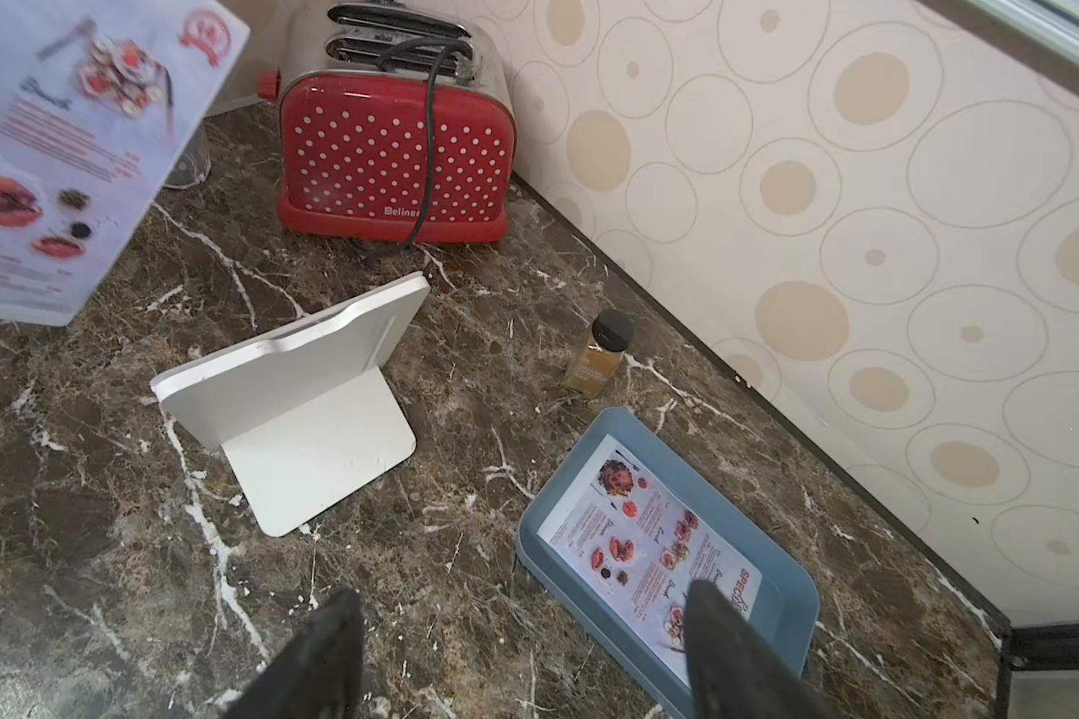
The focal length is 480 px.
Would the red toaster need a longer hook than the menu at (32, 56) to pull it in to the camera?

Yes

Shove the menu away from the red toaster: does it go left or right in this picture?

Left

Which way, right or left, should the menu be pushed, as seen from the camera, to bring it to the middle of the picture?

Right

